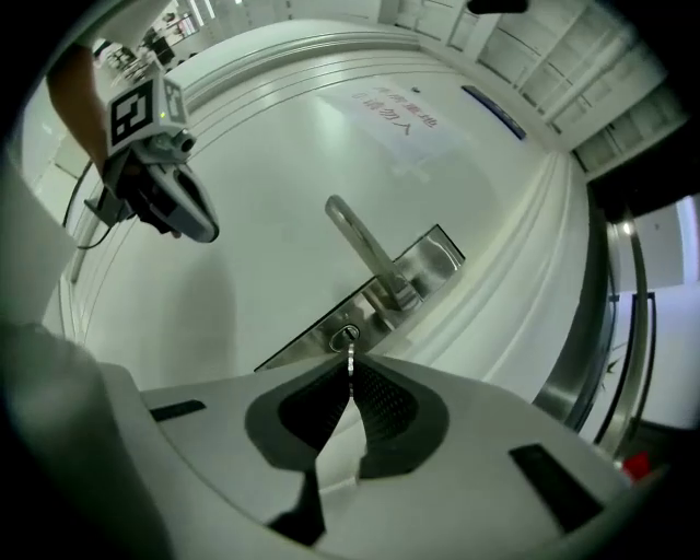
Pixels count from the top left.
Do you see a round keyhole anywhere? Return a boolean.
Answer:
true
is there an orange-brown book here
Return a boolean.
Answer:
false
Where in the image do you see a handle, and how far from the camera (in m)? Don't guess: give "missing" if it isn't shown.
Answer:
(368,245), 0.148 meters
What's the depth of the spot at pixel (360,164) in this frame?
Answer:
about 0.239 meters
At which pixel can you see the key, and how far away, in m? Don't guess: give "missing" if it isn't shown.
Answer:
(350,360), 0.099 meters
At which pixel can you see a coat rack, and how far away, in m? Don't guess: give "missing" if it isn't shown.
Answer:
missing
